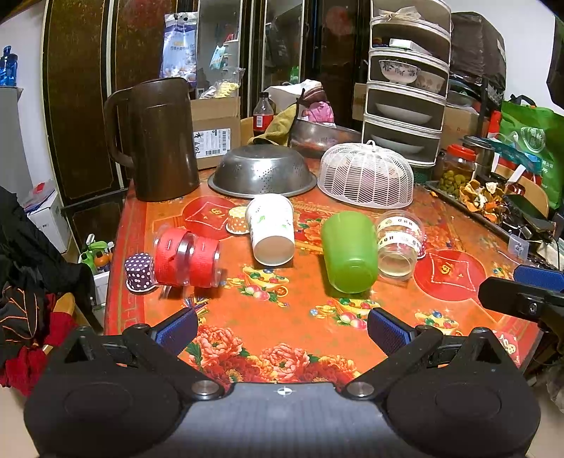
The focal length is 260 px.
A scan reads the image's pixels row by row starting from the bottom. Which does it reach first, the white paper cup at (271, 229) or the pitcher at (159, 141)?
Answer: The white paper cup
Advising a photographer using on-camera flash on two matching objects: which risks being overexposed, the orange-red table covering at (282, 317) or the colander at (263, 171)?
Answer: The orange-red table covering
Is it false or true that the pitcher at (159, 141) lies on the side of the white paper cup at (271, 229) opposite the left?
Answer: False
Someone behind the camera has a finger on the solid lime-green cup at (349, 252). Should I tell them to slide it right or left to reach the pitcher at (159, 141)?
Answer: Left
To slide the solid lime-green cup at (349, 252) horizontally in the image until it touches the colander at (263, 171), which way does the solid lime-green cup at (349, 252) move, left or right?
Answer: Left
